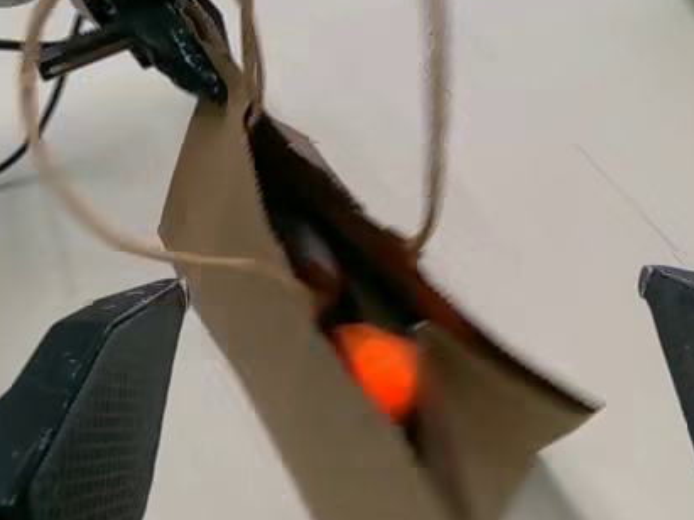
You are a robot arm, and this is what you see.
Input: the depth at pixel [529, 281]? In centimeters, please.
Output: 37.8 cm
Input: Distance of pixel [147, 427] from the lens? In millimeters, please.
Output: 87 mm
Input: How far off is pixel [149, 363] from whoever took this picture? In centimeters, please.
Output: 8.7 cm
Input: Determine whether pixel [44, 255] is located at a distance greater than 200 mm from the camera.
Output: yes
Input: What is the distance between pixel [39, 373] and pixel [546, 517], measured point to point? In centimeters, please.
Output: 27.8 cm
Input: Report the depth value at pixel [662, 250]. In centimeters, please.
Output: 38.7 cm
